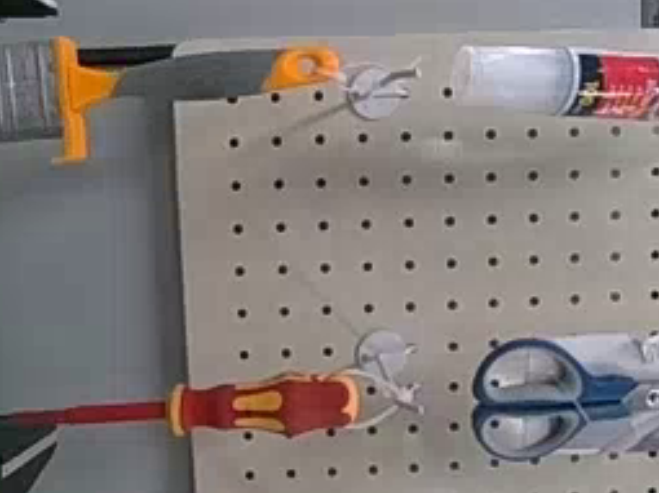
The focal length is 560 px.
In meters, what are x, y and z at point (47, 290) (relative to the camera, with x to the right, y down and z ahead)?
(-0.206, 0.032, 0.409)

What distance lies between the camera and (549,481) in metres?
0.410

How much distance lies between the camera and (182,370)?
41.8 centimetres

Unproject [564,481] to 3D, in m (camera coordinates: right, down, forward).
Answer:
(0.170, 0.171, 0.411)

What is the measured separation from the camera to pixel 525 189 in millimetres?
385

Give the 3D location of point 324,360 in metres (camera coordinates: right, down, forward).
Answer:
(-0.004, 0.078, 0.391)

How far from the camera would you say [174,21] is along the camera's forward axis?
0.391 metres

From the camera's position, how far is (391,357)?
0.389 metres

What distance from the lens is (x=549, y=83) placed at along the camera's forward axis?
0.277m

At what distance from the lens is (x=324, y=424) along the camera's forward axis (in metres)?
0.297

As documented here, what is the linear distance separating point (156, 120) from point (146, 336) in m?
0.159

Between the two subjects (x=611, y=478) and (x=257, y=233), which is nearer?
(x=257, y=233)

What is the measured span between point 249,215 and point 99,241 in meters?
0.117

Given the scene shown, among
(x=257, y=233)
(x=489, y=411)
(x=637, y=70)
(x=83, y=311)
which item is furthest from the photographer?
(x=83, y=311)

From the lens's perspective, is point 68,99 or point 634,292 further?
point 634,292

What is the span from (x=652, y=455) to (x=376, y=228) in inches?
10.37

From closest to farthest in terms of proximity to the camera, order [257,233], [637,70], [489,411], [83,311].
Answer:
[637,70]
[489,411]
[257,233]
[83,311]

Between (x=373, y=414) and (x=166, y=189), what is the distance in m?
0.217

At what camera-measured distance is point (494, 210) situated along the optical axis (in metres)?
0.386

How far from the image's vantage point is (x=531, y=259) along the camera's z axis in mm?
393

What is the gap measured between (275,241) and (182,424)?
13.7 centimetres

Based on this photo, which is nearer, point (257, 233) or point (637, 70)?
point (637, 70)

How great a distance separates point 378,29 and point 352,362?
237 mm
